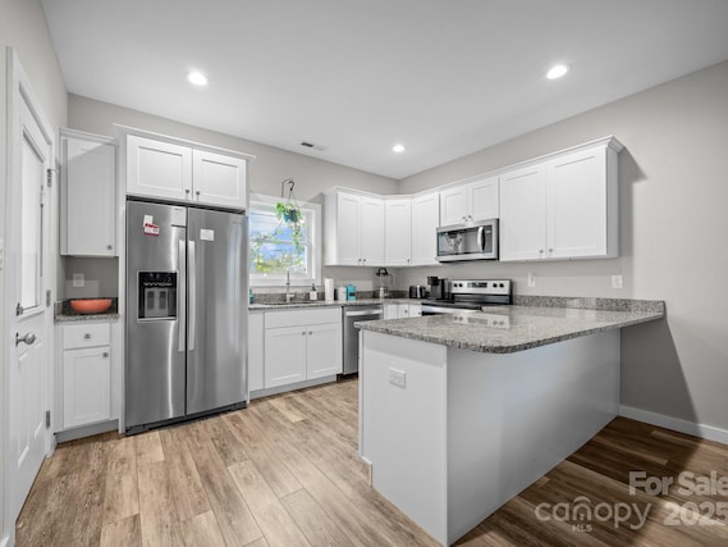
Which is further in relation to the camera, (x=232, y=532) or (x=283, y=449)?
(x=283, y=449)

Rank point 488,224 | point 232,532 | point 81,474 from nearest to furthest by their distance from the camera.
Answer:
point 232,532, point 81,474, point 488,224

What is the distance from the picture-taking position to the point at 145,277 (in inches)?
98.4

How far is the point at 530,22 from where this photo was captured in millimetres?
2078

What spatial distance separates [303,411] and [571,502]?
6.46 feet

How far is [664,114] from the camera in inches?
108

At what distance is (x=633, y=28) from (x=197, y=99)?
3273 millimetres

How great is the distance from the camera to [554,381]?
2.03 meters

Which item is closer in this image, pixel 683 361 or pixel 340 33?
pixel 340 33

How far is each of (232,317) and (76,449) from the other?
1.35 metres

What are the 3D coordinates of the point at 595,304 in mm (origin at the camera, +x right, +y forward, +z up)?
(2083, 3043, -277)

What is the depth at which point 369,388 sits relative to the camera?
183cm

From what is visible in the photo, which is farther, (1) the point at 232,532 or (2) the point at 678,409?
(2) the point at 678,409

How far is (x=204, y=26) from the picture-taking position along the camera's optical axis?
2.04 meters

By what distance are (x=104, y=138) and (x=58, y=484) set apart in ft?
7.86

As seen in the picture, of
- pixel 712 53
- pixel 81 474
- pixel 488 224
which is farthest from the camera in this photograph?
pixel 488 224

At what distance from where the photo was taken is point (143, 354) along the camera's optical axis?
2474 millimetres

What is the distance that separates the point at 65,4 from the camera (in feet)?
6.11

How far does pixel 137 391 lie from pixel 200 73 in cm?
251

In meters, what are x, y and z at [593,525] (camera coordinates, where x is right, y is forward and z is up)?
(1.08, 1.59, -1.19)

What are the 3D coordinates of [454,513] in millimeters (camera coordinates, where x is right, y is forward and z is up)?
(393, 1450, -1047)

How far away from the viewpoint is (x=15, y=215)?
4.64 feet

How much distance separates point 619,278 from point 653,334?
504mm
